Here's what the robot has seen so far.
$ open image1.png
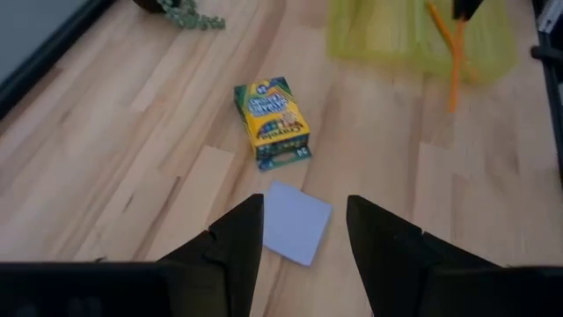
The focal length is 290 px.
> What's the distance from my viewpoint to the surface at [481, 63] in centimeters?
46.7 cm
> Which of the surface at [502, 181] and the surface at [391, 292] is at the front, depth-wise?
the surface at [391, 292]
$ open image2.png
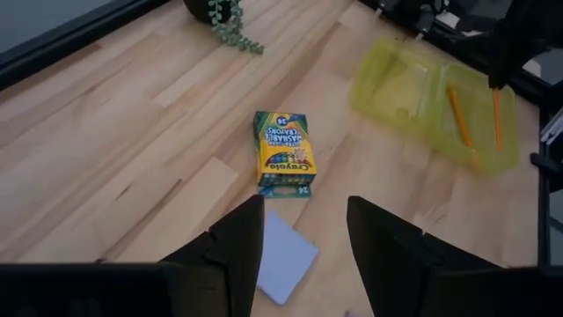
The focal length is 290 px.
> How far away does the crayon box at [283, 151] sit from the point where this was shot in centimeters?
37.6 cm
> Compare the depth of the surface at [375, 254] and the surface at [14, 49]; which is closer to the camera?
the surface at [375, 254]
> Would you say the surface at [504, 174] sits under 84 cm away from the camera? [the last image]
yep
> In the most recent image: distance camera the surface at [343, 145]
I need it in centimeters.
44.0 cm
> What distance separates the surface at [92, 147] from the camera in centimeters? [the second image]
33.9 cm
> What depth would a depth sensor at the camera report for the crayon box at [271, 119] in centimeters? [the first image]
36.5 cm
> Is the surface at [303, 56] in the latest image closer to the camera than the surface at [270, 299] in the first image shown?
nope
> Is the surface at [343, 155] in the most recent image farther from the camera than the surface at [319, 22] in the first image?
nope
